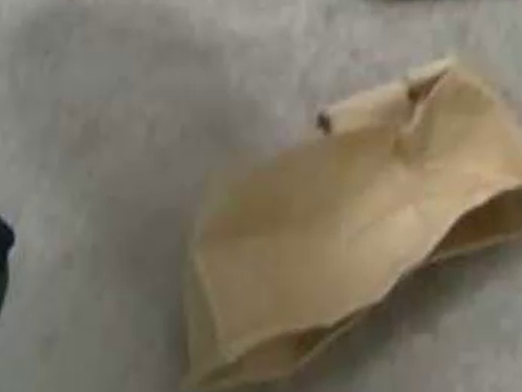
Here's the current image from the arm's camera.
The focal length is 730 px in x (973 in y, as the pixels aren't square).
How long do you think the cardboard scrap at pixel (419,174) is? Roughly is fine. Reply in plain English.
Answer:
18cm.
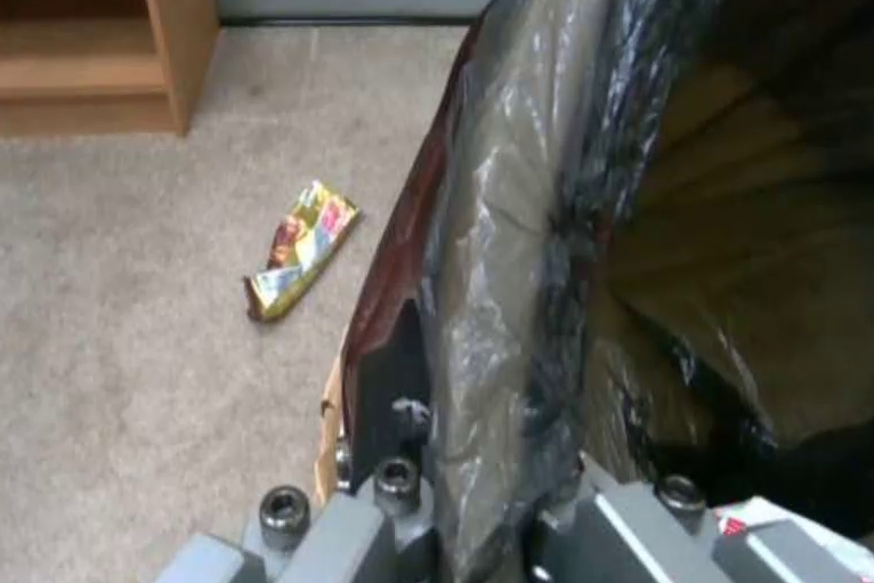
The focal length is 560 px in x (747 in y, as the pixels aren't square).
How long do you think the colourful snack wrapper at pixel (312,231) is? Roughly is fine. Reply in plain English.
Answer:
18cm.
